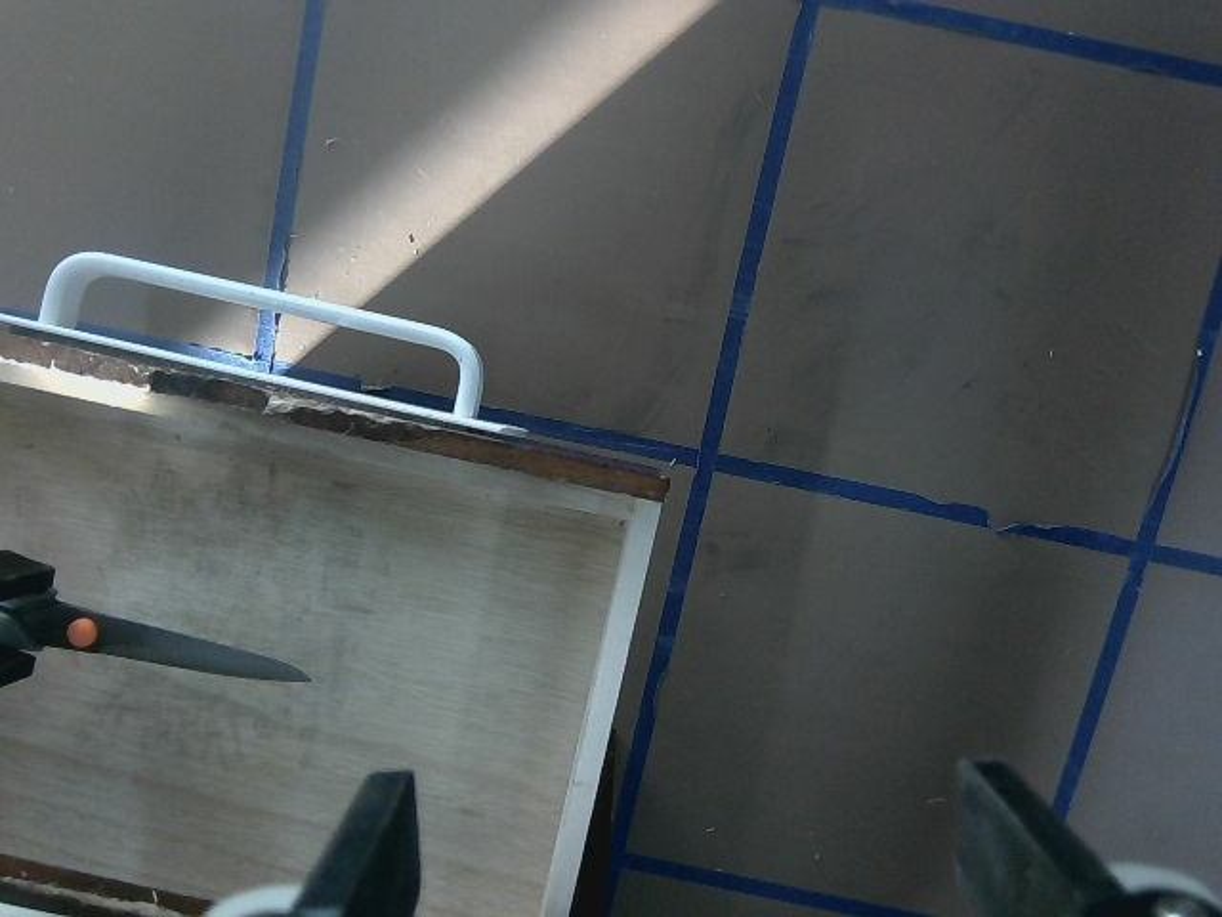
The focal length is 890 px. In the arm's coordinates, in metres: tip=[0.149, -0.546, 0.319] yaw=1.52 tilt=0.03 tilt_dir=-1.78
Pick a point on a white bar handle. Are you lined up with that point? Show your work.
White bar handle: at (83, 268)
Spot straight below the gripper: (662, 512)
Gap right in the image: about -0.212 m
Gap up in the image: about 0.116 m
Image right, in the arm's axes = (cos(yaw), sin(yaw)) = (cos(1.52), sin(1.52)) = (0.051, 0.999)
Image up, in the arm's axes = (-sin(yaw), cos(yaw)) = (-0.999, 0.051)
Move = gap right * image right + gap up * image up = -0.212 * (0.051, 0.999) + 0.116 * (-0.999, 0.051) = (-0.127, -0.206) m
Goal = tip + move = (0.149, -0.546) + (-0.127, -0.206) = (0.022, -0.752) m
Distance to move = sqrt((-0.127)^2 + (-0.206)^2) = 0.242 m
Lined up (within 0.02 m)? 0.242 >= 0.02, so no
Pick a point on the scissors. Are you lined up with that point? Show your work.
Scissors: at (35, 621)
Spot straight below the gripper: (662, 512)
Gap right in the image: about -0.213 m
Gap up in the image: about -0.005 m
Image right, in the arm's axes = (cos(yaw), sin(yaw)) = (cos(1.52), sin(1.52)) = (0.051, 0.999)
Image up, in the arm's axes = (-sin(yaw), cos(yaw)) = (-0.999, 0.051)
Move = gap right * image right + gap up * image up = -0.213 * (0.051, 0.999) + (-0.005) * (-0.999, 0.051) = (-0.006, -0.213) m
Goal = tip + move = (0.149, -0.546) + (-0.006, -0.213) = (0.143, -0.759) m
Distance to move = sqrt((-0.006)^2 + (-0.213)^2) = 0.213 m
Lined up (within 0.02 m)? 0.213 >= 0.02, so no
